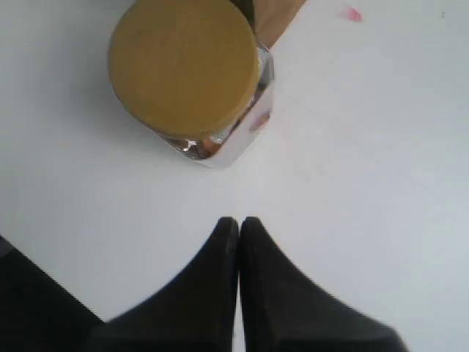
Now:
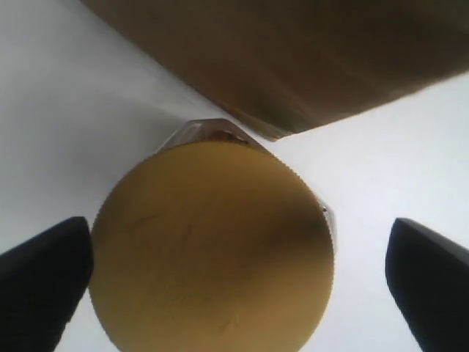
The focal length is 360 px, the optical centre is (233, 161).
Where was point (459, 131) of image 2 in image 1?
[411, 48]
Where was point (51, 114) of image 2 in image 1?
[93, 47]
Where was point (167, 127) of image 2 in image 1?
hidden
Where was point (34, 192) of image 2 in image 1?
[79, 103]
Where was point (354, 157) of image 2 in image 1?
[323, 72]
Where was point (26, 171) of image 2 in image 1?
[75, 89]
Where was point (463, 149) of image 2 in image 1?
[415, 63]
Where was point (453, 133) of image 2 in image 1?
[406, 50]
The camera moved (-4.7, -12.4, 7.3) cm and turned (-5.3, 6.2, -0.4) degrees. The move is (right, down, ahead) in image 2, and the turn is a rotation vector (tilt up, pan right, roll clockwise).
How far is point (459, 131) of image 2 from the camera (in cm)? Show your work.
Same point in image 1: (411, 48)
Lens distortion: small
Without the rotation = (411, 48) rotated by (5.3, -6.2, 0.4) degrees = (371, 18)
Disparity in y = 18 - 131 = -113 px
Pixels from centre = 18 - 161 = -143 px
Depth = (focal length * move down - pixels from centre * move ahead) / disparity = (360 * (-12.4) - (-143) * 7.3) / (-113) = (-4464 - (-1043.9)) / (-113) = -3420.1 / (-113) = 30.3 cm
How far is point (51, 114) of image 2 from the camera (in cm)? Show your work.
Same point in image 1: (93, 47)
Lens distortion: small
Without the rotation = (93, 47) rotated by (5.3, -6.2, 0.4) degrees = (41, 1)
Disparity in y = 1 - 114 = -113 px
Pixels from centre = 1 - 161 = -160 px
Depth = (focal length * move down - pixels from centre * move ahead) / disparity = (360 * (-12.4) - (-160) * 7.3) / (-113) = (-4464 - (-1168)) / (-113) = -3296 / (-113) = 29.2 cm
